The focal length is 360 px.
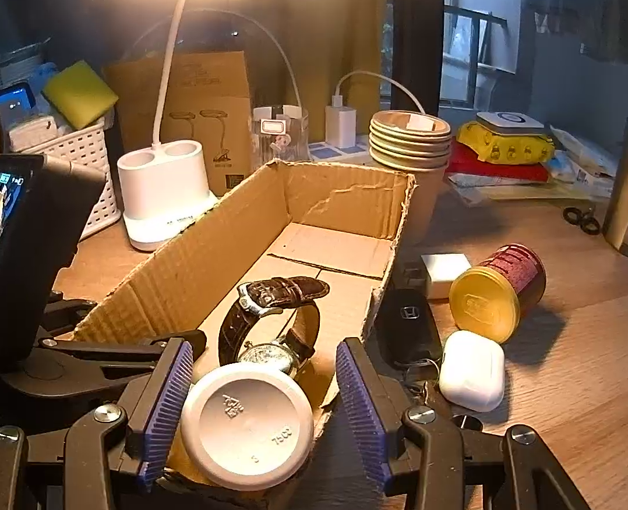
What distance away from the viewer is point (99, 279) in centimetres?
27.8

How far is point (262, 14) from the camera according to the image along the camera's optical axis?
14.92 inches

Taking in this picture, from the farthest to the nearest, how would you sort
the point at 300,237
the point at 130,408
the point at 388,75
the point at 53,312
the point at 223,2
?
the point at 388,75, the point at 223,2, the point at 300,237, the point at 53,312, the point at 130,408

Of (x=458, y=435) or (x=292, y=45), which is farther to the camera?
(x=292, y=45)

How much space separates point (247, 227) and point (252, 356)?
112mm

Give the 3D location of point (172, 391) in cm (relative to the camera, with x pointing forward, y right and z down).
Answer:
(8.4, -3.6, 3.6)

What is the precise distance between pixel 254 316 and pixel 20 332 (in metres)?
0.105

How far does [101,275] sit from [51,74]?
0.227m

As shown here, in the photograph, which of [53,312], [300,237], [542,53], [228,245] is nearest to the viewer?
[53,312]

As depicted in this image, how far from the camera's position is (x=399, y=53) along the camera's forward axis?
0.548 meters

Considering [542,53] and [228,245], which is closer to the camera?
[228,245]

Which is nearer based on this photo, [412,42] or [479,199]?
[479,199]

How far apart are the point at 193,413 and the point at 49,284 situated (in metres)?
0.067

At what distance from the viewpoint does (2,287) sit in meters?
0.080

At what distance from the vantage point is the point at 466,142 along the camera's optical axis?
45.3 cm

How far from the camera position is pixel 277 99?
17.27 inches

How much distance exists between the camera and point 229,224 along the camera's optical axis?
0.857 ft

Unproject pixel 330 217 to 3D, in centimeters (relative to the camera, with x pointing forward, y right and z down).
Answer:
(33.0, 1.5, -3.4)

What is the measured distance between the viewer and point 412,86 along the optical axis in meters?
0.559

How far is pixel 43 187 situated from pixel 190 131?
29.9 cm

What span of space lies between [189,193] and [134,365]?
24.8cm

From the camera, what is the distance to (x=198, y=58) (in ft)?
0.979

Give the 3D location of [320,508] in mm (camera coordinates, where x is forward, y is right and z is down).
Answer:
(146, 8, 125)
